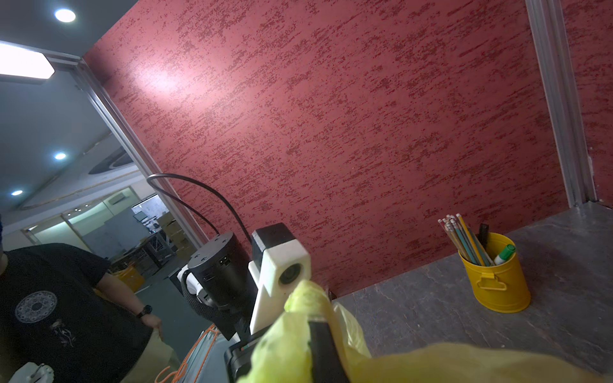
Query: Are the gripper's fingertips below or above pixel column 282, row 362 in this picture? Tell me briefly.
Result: In the picture, the gripper's fingertips are above pixel column 282, row 362.
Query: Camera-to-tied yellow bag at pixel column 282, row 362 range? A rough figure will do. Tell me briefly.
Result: Estimated at 0.06 m.
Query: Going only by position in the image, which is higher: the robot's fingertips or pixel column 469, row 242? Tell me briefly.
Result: In the image, pixel column 469, row 242 appears higher than the robot's fingertips.
